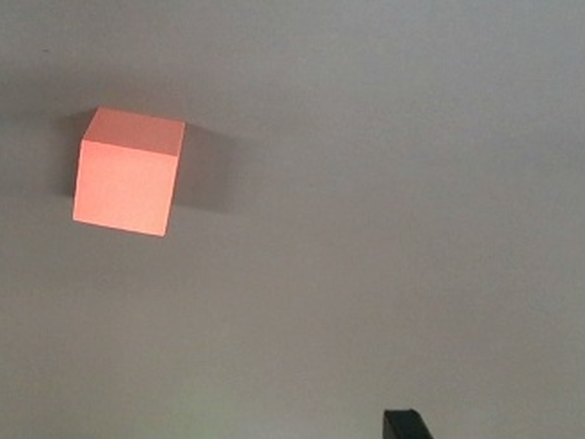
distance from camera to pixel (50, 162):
49 cm
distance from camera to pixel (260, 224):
52 cm
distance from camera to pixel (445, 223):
53 cm
